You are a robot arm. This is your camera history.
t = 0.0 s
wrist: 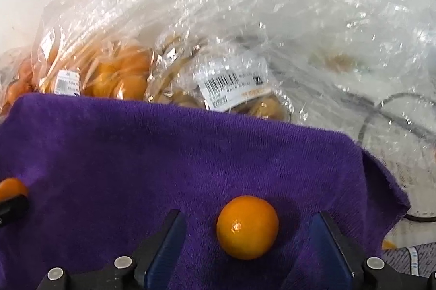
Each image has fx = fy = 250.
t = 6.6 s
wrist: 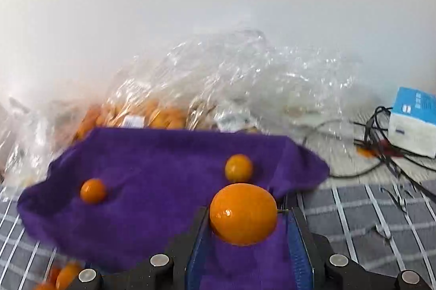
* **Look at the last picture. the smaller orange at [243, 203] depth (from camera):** 0.107 metres
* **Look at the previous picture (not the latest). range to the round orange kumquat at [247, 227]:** 0.116 metres
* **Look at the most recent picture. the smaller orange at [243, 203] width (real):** 0.031 metres
